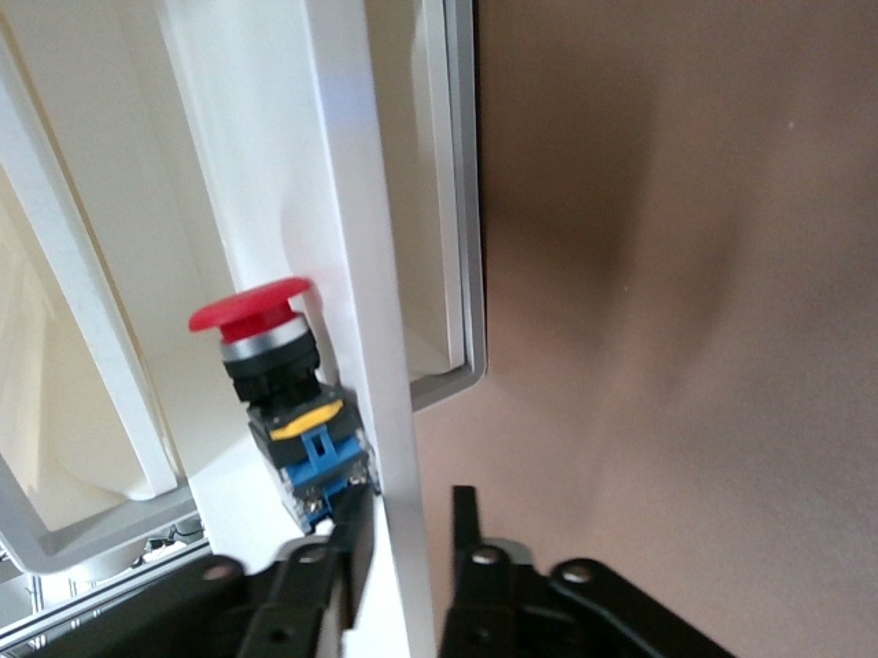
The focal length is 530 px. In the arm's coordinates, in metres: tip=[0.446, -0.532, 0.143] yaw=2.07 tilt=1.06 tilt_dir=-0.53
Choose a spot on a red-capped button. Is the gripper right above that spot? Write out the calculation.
Red-capped button: at (261, 309)
Spot straight below the gripper: (409, 535)
Gap right in the image ~ -0.039 m
Gap up in the image ~ 0.070 m
Image right, in the arm's axes = (cos(yaw), sin(yaw)) = (cos(2.07), sin(2.07)) = (-0.479, 0.878)
Image up, in the arm's axes = (-sin(yaw), cos(yaw)) = (-0.878, -0.479)
Move = gap right * image right + gap up * image up = -0.039 * (-0.479, 0.878) + 0.070 * (-0.878, -0.479) = (-0.043, -0.068) m
New position = tip + move = (0.446, -0.532) + (-0.043, -0.068) = (0.403, -0.600) m
Distance to move = sqrt((-0.043)**2 + (-0.068)**2) = 0.080 m
Lined up (within 0.02 m)? 0.080 >= 0.02, so no
